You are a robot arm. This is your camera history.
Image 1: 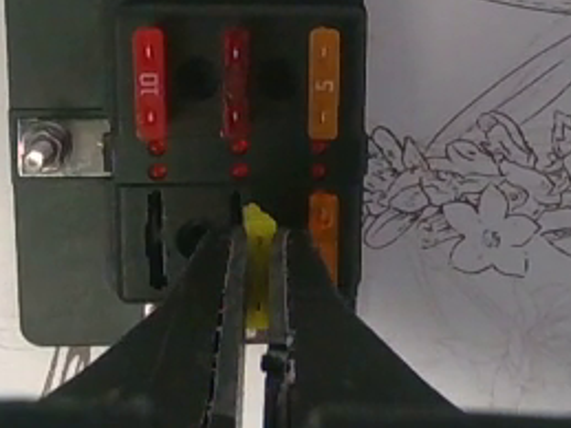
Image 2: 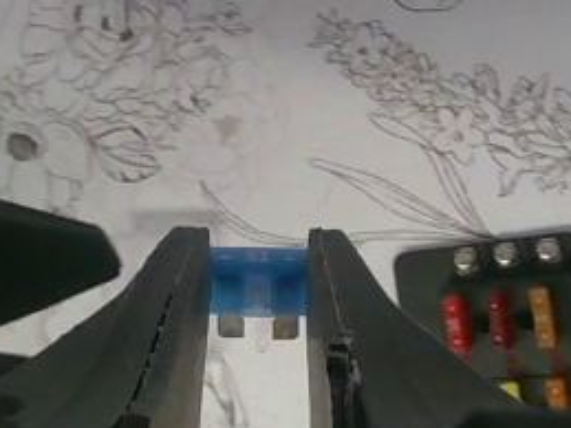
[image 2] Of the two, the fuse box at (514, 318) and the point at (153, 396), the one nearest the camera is the point at (153, 396).
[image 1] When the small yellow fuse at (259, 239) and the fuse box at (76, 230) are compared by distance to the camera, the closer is the small yellow fuse.
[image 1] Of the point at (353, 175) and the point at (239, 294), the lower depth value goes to the point at (239, 294).
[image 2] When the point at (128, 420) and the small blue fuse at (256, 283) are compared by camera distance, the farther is the small blue fuse at (256, 283).
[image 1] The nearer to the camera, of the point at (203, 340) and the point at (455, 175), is the point at (203, 340).
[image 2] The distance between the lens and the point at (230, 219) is 382 millimetres.
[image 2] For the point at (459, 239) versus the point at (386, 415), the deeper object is the point at (459, 239).
